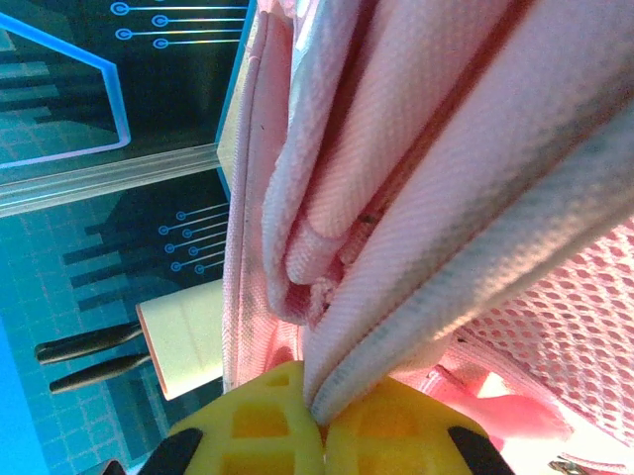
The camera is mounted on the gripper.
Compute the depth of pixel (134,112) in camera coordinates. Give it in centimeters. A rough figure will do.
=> roughly 57 centimeters
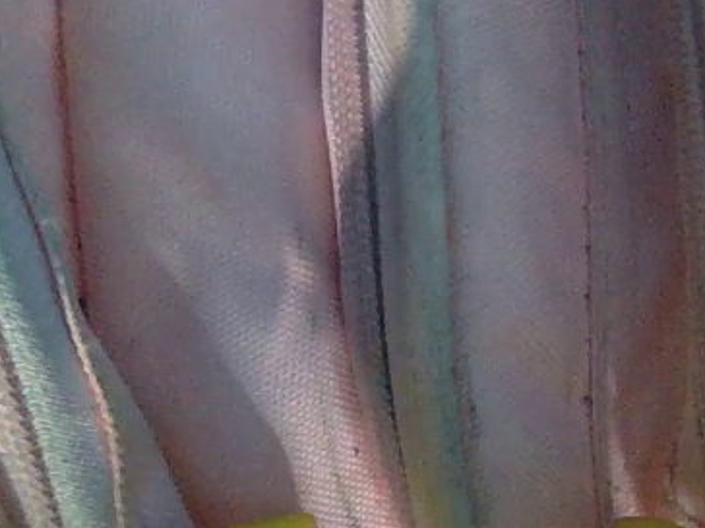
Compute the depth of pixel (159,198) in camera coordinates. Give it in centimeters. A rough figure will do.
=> roughly 9 centimeters
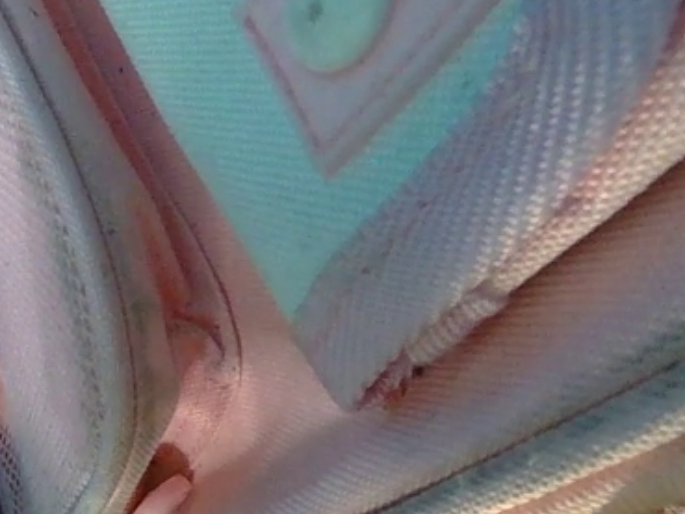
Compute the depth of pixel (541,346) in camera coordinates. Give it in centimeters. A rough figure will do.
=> roughly 7 centimeters
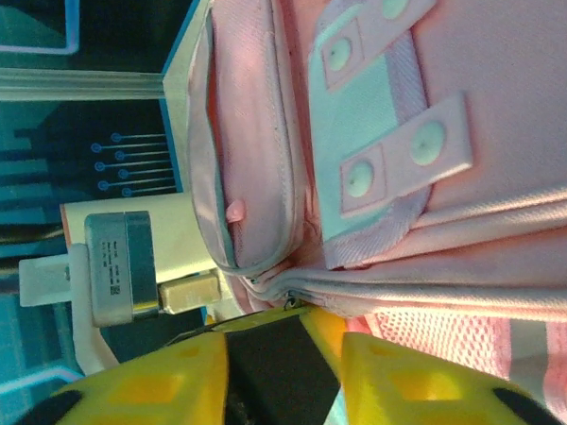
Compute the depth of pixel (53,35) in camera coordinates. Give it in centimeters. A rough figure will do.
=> roughly 56 centimeters
